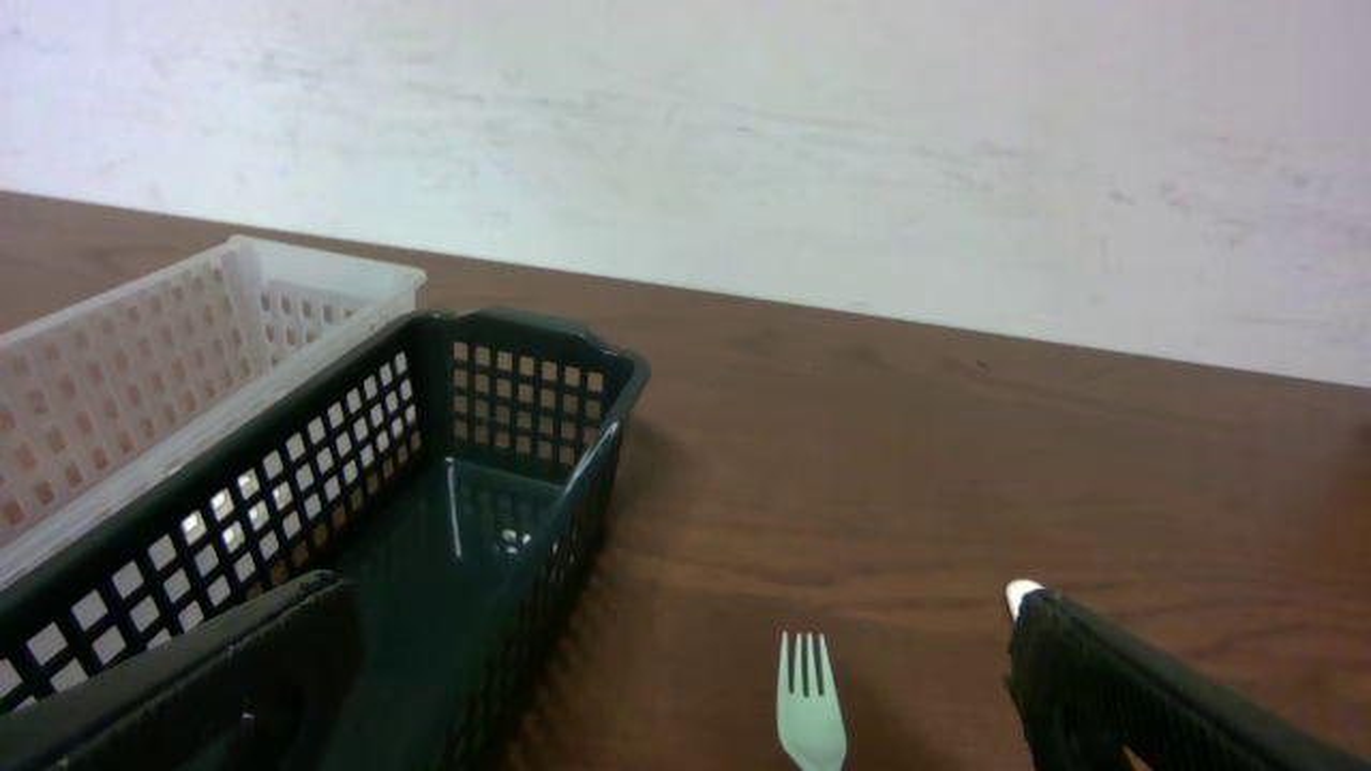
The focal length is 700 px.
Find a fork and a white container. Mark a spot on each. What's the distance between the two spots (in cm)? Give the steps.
Fork: pixel (806, 686), depth: about 28.3 cm
White container: pixel (140, 373), depth: about 33.3 cm
Difference across the image: about 33.9 cm
Depth difference = 33.3 - 28.3 = 5.0 cm
Distance = sqrt(difference across the image^2 + depth difference^2) = sqrt(33.9^2 + 5.0^2) = 34.3 cm
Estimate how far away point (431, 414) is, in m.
0.360
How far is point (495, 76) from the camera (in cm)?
52.7
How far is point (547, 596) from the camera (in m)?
0.257
